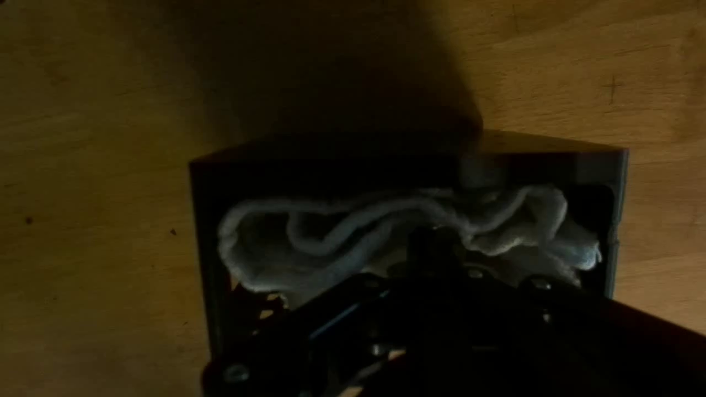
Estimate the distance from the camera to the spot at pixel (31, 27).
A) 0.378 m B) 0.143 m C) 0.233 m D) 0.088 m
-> C
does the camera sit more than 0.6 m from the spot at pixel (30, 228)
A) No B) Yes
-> A
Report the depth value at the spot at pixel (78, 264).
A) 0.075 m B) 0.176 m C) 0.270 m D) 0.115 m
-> C
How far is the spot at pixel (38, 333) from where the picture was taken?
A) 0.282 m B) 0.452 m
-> A
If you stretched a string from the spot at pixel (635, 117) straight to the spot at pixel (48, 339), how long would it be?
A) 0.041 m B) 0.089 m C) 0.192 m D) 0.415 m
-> D
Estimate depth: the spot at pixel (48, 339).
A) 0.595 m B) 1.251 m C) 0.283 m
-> C
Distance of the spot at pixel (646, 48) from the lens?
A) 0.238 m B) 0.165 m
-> A
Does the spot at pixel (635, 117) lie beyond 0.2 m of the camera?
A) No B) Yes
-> B
